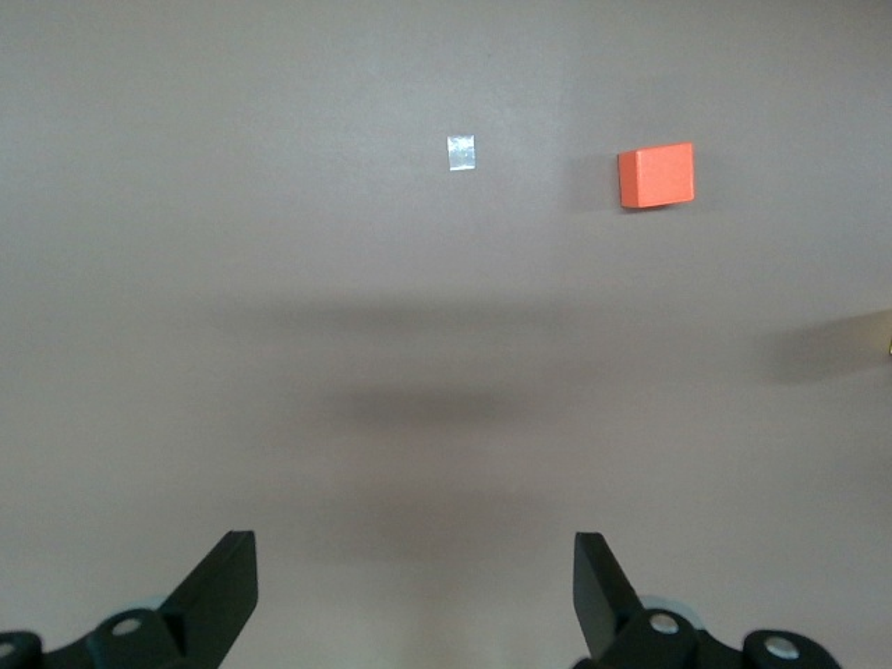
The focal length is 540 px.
The orange cube has a depth from the camera of 0.46 meters.
The span of the orange cube from edge to edge is 0.06 meters.
